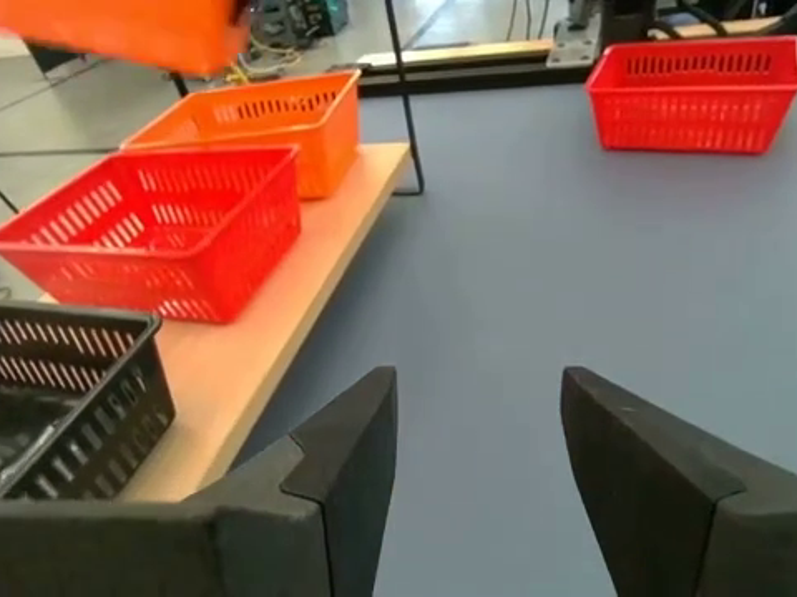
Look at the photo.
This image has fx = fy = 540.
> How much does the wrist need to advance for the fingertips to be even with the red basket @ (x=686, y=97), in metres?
That'd be 0.336 metres.
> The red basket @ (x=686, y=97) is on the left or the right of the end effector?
Right, as far as I can tell.
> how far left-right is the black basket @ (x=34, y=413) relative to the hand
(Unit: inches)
8.0 inches to the left or so.
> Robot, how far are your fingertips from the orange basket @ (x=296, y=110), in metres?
Distance is 0.364 metres.
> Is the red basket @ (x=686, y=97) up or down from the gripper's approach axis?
Move the gripper up.
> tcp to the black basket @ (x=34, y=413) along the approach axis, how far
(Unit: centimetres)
Approximately 13.0 centimetres.
